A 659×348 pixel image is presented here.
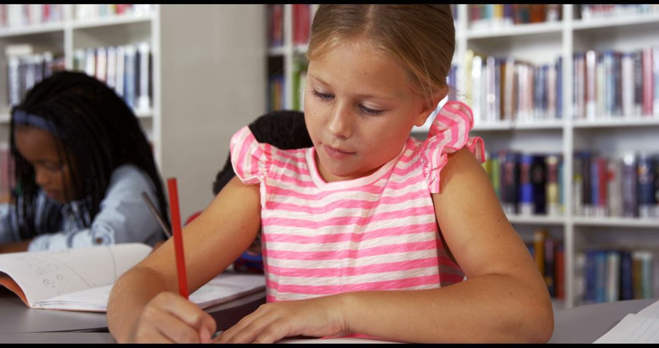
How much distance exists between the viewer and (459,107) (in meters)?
0.87

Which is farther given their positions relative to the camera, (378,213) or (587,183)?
(587,183)

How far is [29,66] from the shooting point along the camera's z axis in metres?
2.86

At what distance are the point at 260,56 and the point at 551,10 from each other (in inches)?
48.6

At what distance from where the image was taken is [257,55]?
9.23 ft

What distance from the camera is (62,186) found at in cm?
163

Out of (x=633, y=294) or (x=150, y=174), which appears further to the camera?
(x=633, y=294)

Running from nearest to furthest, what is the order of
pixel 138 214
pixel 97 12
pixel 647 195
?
pixel 138 214
pixel 647 195
pixel 97 12

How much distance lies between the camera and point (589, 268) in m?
2.39

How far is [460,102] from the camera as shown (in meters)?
0.88

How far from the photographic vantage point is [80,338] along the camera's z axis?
624 mm

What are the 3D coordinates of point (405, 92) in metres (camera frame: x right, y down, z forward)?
(0.09, -0.10, 0.77)

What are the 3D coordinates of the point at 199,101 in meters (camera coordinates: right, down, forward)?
(-0.53, -0.30, 2.56)

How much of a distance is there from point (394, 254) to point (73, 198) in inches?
43.6

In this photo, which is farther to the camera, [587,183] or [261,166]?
[587,183]

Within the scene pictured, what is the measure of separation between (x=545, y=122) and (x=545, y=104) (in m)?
0.08

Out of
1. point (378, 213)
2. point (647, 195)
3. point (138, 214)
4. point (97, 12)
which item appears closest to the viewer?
point (378, 213)

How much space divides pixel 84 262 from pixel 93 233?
0.52 m

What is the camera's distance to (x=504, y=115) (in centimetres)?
250

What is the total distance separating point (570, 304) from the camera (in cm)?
239

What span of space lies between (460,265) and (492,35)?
188 centimetres

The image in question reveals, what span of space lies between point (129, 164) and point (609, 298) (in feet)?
5.88

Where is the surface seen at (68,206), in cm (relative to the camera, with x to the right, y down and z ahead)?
(-69, 9, 167)
